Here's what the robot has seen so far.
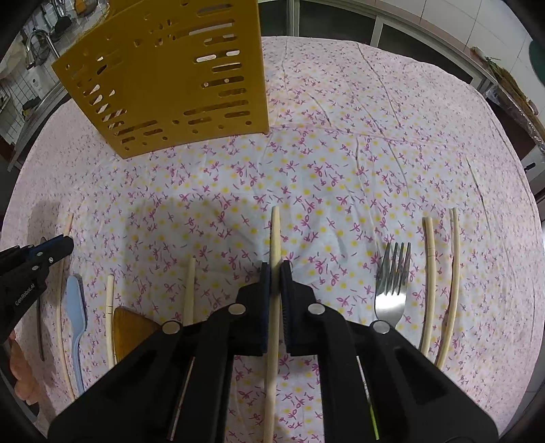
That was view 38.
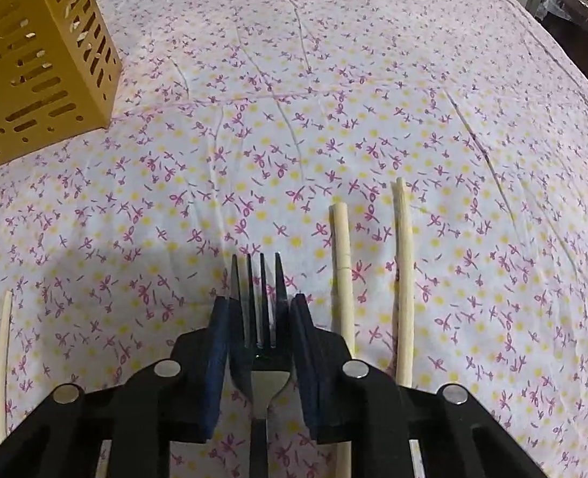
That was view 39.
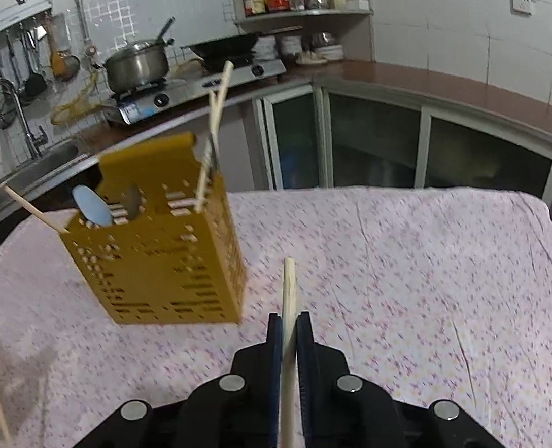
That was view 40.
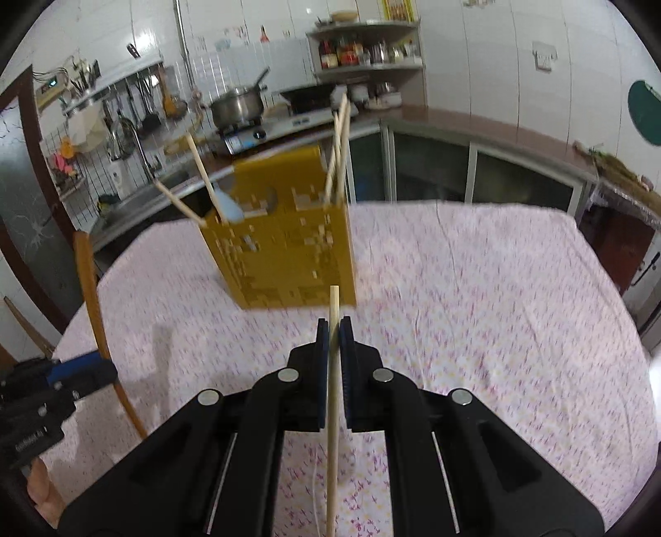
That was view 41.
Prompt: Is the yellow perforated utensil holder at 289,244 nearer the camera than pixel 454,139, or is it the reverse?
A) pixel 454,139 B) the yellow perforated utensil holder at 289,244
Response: B

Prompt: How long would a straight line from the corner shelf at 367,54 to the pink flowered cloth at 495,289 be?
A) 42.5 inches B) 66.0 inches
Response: B

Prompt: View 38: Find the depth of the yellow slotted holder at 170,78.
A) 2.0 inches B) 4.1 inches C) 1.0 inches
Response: B

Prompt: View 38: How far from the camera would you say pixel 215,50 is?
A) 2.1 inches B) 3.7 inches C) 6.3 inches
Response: B

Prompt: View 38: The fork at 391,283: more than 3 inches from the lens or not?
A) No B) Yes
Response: B

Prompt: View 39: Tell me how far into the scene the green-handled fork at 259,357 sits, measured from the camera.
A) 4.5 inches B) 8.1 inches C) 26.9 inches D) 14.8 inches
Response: A

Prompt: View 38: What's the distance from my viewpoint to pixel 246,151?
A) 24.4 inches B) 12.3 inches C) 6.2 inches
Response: C

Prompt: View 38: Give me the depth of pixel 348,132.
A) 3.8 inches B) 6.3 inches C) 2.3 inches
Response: B

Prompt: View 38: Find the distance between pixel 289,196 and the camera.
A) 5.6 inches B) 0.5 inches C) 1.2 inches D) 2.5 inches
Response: A

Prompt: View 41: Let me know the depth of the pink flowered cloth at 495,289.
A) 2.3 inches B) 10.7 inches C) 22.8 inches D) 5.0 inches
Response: B

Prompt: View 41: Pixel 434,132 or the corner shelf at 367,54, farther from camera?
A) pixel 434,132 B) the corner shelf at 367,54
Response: B

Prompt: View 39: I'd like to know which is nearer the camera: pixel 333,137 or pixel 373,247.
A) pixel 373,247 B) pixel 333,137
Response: A

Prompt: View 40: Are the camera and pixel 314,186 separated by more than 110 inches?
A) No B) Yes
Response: A

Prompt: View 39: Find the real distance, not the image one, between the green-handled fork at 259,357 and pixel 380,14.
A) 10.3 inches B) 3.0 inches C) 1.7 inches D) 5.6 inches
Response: A

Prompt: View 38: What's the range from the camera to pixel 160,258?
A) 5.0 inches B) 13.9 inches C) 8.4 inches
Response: A

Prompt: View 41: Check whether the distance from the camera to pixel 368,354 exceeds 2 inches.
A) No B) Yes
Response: B

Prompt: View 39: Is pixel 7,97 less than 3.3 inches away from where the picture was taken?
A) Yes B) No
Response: B

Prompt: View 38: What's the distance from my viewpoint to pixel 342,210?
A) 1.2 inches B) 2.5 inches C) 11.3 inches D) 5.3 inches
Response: D

